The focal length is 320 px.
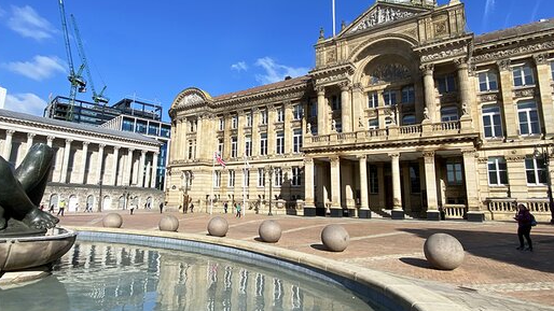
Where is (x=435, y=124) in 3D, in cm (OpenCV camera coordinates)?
(1319, -264, 2721)

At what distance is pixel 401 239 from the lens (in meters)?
15.4

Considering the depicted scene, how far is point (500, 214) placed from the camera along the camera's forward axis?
87.8ft

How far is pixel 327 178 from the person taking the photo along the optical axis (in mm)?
34149

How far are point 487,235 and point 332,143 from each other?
15768mm

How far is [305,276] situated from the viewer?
28.1 ft

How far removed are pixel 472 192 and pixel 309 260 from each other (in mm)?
22245

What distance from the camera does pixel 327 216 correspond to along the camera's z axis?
3111 centimetres

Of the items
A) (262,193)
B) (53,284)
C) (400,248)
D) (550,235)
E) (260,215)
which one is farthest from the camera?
(262,193)

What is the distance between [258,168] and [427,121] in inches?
874

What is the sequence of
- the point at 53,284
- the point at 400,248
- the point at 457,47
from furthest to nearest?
the point at 457,47 > the point at 400,248 > the point at 53,284

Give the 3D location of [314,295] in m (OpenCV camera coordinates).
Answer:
(0.77, 2.97, 6.86)

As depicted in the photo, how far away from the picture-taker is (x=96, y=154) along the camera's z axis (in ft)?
218

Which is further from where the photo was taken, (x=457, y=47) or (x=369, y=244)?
(x=457, y=47)

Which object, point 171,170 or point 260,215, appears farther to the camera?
point 171,170

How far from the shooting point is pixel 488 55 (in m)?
31.2

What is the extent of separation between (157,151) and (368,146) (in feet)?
203

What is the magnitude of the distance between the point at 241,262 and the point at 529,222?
10.4 meters

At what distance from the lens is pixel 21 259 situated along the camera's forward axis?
617cm

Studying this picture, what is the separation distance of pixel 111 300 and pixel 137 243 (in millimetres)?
8298

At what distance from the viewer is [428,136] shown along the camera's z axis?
26.7 metres

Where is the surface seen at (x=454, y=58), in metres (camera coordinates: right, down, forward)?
(15.86, -8.76, 29.24)

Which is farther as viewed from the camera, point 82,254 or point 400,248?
point 400,248
